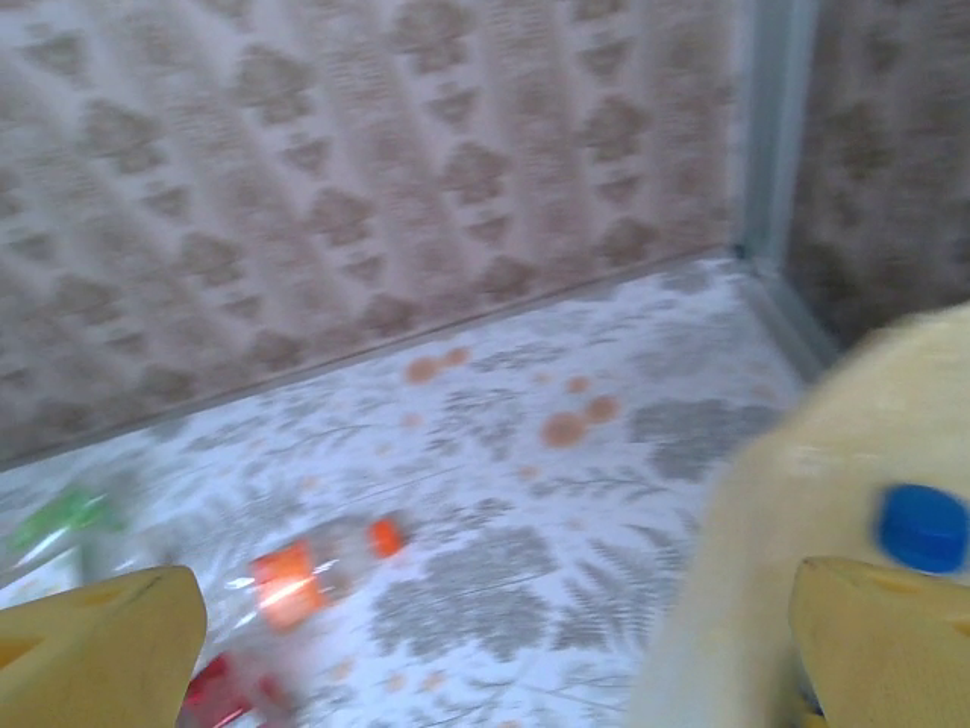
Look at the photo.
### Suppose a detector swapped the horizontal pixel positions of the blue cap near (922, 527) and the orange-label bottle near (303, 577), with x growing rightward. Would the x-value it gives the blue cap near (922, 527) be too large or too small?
too small

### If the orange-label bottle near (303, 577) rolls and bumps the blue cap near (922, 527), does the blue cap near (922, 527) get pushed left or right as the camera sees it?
right

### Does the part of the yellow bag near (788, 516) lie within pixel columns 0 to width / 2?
no

